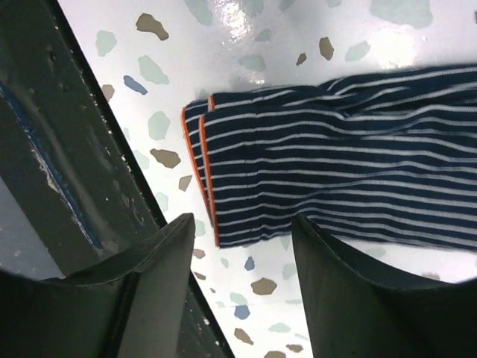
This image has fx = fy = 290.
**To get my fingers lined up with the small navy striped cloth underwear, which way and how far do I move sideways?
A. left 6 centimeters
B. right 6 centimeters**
B

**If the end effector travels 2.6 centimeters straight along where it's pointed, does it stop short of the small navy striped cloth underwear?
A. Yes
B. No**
B

